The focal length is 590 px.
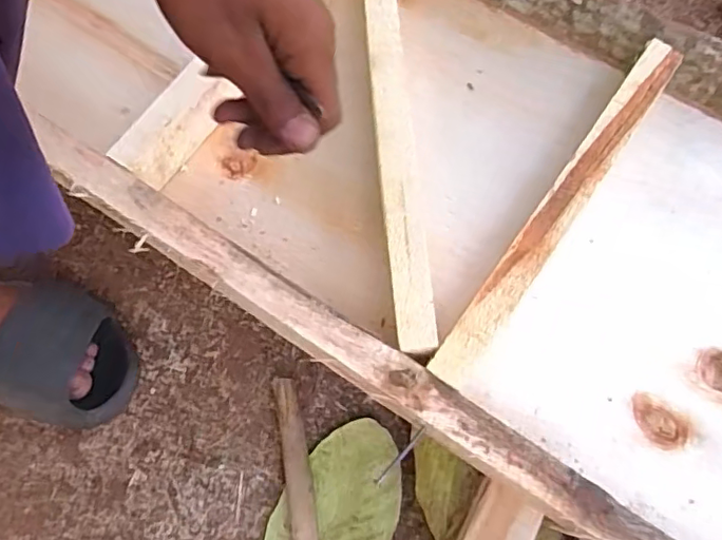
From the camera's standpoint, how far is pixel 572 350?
572 mm

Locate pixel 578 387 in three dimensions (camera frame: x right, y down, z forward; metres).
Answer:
(0.205, 0.111, 0.558)

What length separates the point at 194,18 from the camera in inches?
10.48

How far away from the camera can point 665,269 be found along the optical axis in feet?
1.967

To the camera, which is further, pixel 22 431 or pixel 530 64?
pixel 530 64

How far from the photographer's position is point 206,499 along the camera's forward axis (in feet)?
1.843

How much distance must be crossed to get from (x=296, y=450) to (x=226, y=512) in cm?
8.8

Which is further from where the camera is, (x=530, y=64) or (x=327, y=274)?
(x=530, y=64)

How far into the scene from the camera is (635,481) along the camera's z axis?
0.529 m

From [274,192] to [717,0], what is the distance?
2.102 ft

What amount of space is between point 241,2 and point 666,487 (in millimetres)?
521

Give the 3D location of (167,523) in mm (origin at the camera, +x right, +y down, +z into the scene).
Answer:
(-181, 237, 555)

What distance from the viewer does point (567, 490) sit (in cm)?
47.2

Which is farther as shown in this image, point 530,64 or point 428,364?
point 530,64

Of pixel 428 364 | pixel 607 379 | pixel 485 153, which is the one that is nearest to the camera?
pixel 428 364

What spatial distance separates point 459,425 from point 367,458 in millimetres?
114

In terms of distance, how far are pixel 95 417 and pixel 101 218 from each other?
0.755 feet

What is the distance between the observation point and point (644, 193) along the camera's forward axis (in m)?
0.625

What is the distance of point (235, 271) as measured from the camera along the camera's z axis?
1.744ft

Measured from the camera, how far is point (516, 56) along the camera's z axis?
2.235 feet

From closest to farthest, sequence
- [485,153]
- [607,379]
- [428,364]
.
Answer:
[428,364], [607,379], [485,153]

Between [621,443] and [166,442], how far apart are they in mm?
429

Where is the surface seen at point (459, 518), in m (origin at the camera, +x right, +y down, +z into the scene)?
(0.089, 0.224, 0.536)
